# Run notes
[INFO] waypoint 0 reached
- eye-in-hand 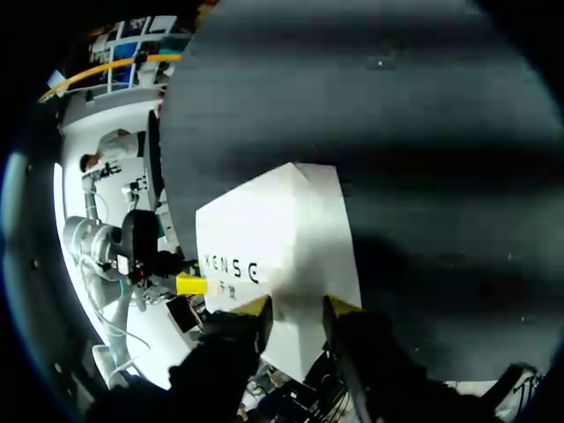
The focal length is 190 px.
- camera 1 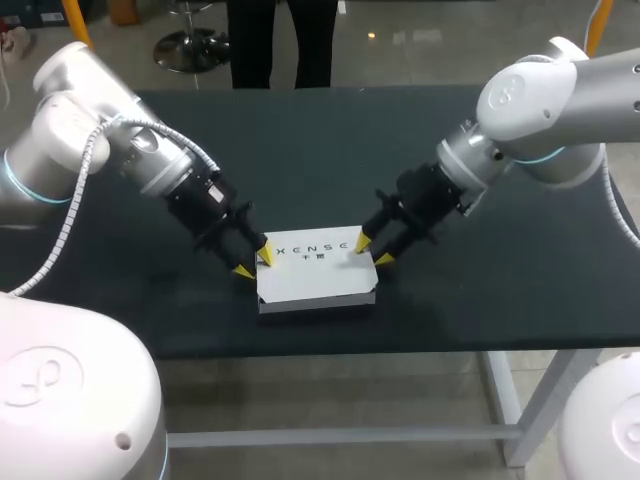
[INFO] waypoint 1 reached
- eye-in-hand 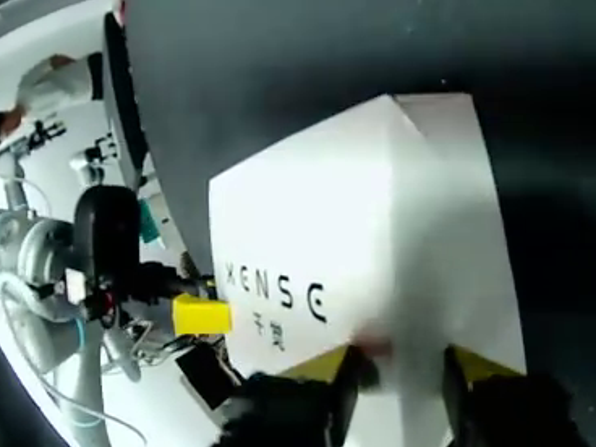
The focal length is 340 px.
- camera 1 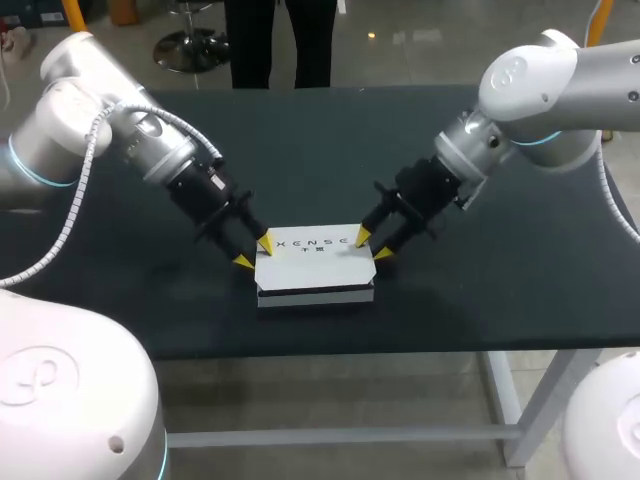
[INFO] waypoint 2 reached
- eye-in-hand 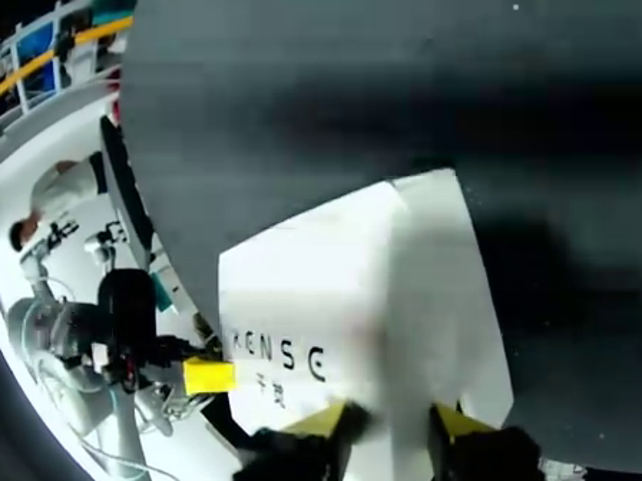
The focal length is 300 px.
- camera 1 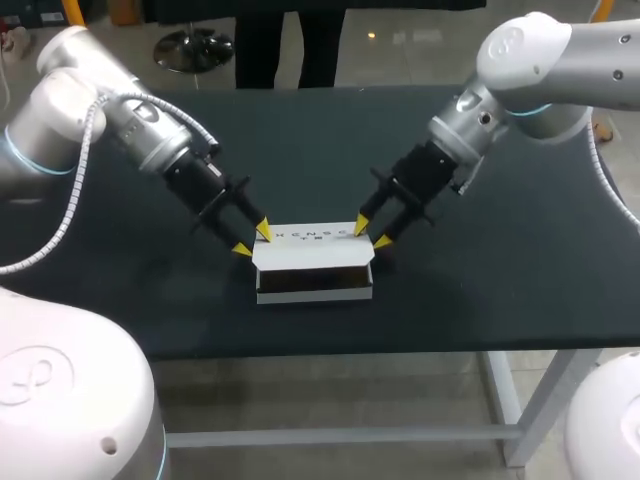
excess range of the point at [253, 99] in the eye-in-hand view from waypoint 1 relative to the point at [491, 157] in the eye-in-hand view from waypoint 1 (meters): 0.126
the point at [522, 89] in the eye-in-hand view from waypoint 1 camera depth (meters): 0.086
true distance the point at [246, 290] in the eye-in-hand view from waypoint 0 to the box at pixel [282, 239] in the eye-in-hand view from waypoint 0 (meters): 0.060
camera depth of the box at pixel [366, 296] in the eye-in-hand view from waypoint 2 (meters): 0.095
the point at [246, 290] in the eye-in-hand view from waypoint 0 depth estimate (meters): 0.131
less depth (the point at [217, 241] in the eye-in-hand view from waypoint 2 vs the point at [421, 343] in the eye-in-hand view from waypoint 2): point at [421, 343] in the eye-in-hand view from waypoint 2
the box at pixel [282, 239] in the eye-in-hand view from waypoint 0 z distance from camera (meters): 0.100
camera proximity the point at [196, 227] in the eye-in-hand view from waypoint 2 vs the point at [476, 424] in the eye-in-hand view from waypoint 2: point at [476, 424] in the eye-in-hand view from waypoint 2
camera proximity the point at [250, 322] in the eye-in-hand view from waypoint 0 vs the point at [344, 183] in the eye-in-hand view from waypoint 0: point at [250, 322] in the eye-in-hand view from waypoint 0
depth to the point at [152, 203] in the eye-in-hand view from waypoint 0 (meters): 1.213
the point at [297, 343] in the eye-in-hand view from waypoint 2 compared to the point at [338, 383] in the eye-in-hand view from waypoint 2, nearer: point at [338, 383] in the eye-in-hand view from waypoint 2
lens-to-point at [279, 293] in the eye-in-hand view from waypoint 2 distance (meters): 0.145
